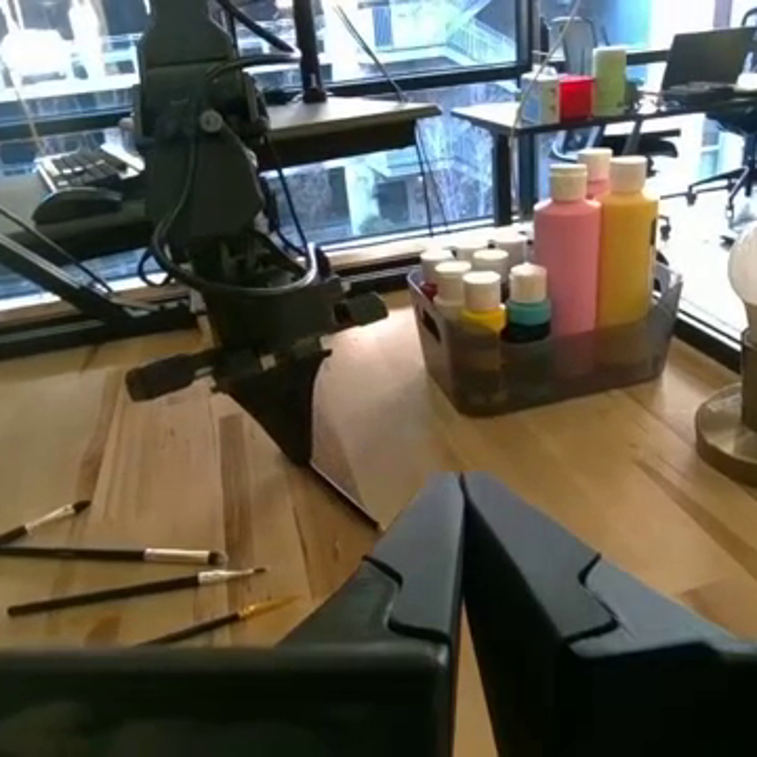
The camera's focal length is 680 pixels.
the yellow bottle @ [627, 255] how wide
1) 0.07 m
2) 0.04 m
2
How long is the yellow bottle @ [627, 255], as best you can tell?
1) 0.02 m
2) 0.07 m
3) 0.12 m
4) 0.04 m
3
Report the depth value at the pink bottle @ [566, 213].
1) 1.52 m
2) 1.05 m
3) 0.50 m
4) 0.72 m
3
